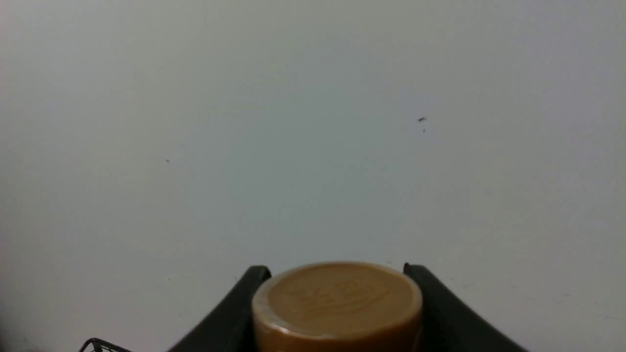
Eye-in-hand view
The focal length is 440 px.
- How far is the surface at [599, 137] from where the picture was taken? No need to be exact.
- 0.26 m
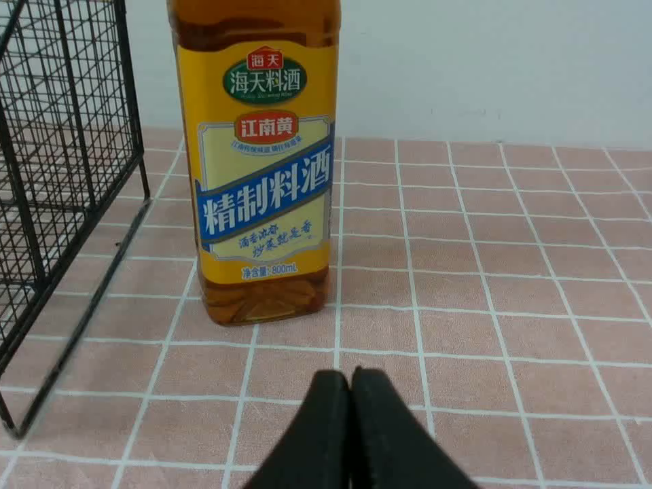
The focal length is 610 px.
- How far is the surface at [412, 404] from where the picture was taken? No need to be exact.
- 0.38 m
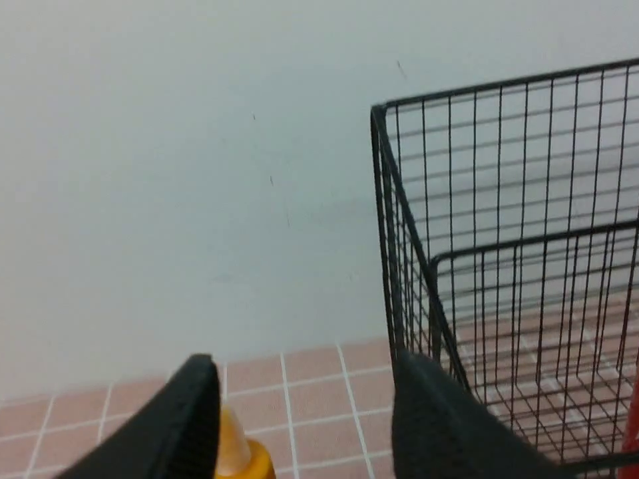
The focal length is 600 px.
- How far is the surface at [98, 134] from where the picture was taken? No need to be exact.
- 0.41 m
